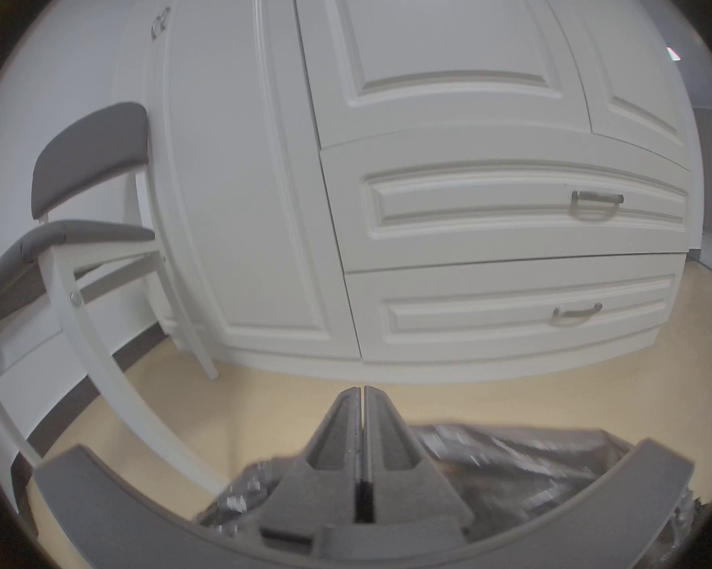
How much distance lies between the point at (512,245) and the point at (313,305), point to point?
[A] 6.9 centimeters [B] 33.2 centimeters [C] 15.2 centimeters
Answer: B
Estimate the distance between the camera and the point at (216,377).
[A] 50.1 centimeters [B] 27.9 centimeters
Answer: A
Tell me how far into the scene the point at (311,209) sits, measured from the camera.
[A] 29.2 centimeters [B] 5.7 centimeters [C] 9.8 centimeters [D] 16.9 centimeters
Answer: A
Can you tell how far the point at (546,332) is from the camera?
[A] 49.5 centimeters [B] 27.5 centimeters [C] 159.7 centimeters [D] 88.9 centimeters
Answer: B
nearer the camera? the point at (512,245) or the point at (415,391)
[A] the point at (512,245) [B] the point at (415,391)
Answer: A
